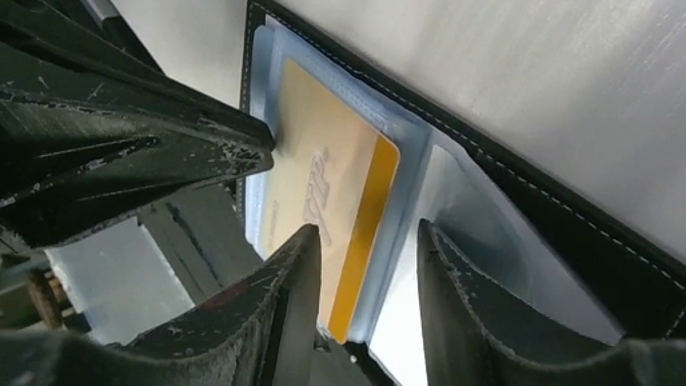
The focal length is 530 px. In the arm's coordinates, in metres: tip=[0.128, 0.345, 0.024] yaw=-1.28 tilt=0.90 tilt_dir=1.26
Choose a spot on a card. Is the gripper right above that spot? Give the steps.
Card: at (331, 178)
Spot straight below the gripper: (384, 227)
Gap right in the picture ≈ -0.023 m
Gap up in the picture ≈ 0.008 m
Picture right, in the arm's axes = (cos(yaw), sin(yaw)) = (cos(-1.28), sin(-1.28)) = (0.287, -0.958)
Picture up, in the arm's axes = (-sin(yaw), cos(yaw)) = (0.958, 0.287)
Move = gap right × picture right + gap up × picture up = -0.023 × (0.287, -0.958) + 0.008 × (0.958, 0.287) = (0.001, 0.024) m
New position = tip + move = (0.128, 0.345) + (0.001, 0.024) = (0.129, 0.369) m
Distance to move = √(0.001² + 0.024²) = 0.024 m
Lined up (within 0.02 m)? 0.024 ≥ 0.02, so no
